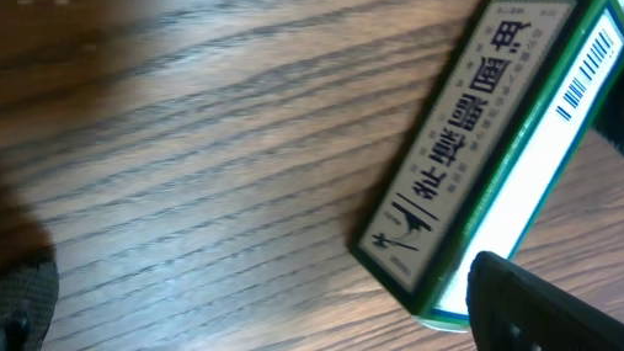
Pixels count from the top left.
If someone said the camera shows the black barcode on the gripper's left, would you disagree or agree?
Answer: Disagree.
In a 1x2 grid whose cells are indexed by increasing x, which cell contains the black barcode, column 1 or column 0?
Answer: Column 1.
